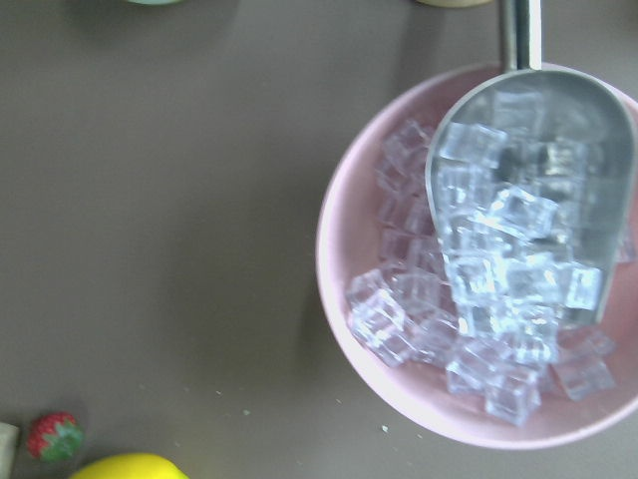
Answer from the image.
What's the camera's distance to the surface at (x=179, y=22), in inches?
13.6
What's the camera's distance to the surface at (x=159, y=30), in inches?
13.6
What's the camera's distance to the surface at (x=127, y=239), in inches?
13.3
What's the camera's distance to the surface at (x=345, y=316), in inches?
10.0
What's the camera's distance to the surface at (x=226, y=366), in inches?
13.0
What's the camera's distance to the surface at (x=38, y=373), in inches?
13.1
